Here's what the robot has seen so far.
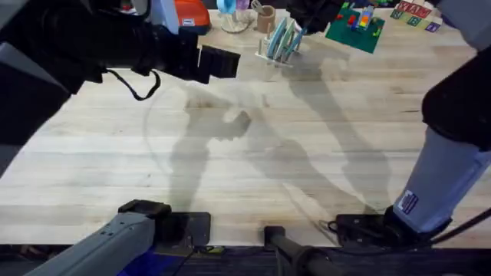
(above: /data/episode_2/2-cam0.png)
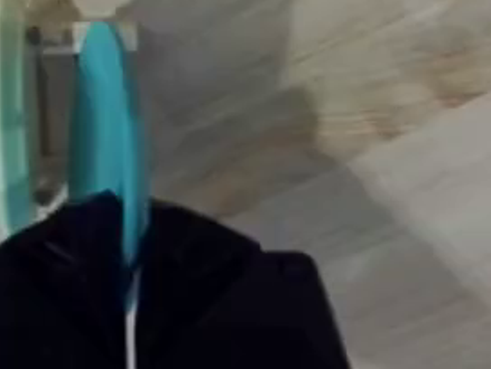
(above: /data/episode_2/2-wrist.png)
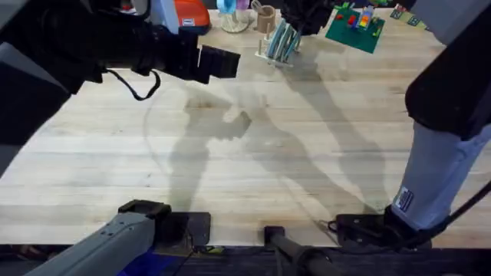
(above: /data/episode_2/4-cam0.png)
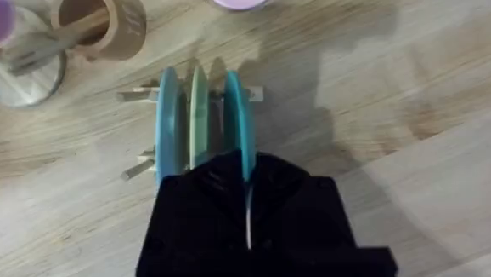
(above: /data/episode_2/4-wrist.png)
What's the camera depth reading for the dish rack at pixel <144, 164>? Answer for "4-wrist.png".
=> around 295 mm
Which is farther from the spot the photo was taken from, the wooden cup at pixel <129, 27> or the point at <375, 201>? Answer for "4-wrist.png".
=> the point at <375, 201>
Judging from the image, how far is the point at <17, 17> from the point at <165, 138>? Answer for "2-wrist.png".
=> around 116 mm
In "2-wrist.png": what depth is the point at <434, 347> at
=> around 374 mm
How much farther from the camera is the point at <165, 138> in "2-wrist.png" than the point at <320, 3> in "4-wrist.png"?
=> 46 mm
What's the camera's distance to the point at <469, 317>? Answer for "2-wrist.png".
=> around 373 mm
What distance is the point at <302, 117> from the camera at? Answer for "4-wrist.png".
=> around 312 mm
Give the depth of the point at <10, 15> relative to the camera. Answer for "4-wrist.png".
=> around 277 mm
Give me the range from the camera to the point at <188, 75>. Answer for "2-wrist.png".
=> around 336 mm
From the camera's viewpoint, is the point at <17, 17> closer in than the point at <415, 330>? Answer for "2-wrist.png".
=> yes
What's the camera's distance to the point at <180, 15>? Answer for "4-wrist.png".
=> around 305 mm
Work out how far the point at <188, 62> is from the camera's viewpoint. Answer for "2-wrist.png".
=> around 335 mm
